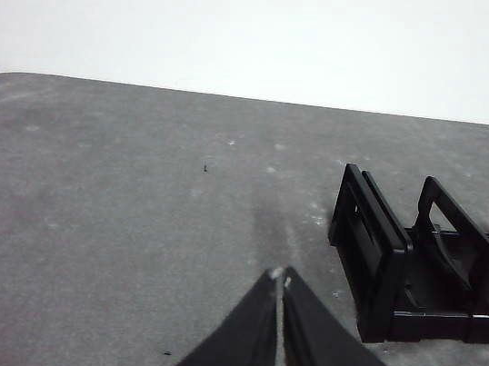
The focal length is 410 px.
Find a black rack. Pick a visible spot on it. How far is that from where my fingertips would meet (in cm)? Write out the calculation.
Where the fingertips would meet: at (283, 281), depth ≈ 12.3 cm
Black rack: at (470, 285), depth ≈ 29.4 cm
Ahead = object depth - fingertip depth = 29.4 - 12.3 = 17.1 cm
Right of the fingertips ≈ 13.4 cm
Down from the fingertips ≈ 4.4 cm
Total distance = √(ahead² + right² + down²) = √(17.1² + 13.4² + 4.4²) = 22.2 cm
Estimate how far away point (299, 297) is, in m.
0.100
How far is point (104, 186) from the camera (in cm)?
40.3
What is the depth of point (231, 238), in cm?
35.9
